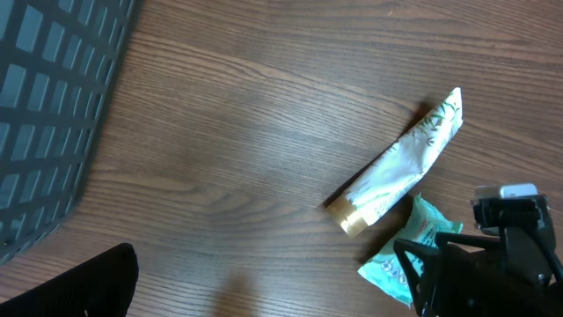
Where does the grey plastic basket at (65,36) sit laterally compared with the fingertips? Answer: The lateral offset of the grey plastic basket from the gripper fingertips is 0.164 m to the left.
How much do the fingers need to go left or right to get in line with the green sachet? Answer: For the fingers to line up with the green sachet, the hand should shift 0.120 m to the right.
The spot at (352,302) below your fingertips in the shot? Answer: Yes.
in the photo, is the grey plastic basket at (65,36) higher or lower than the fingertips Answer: In the photo, the grey plastic basket at (65,36) appears higher than the fingertips.
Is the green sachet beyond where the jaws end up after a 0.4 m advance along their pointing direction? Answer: no
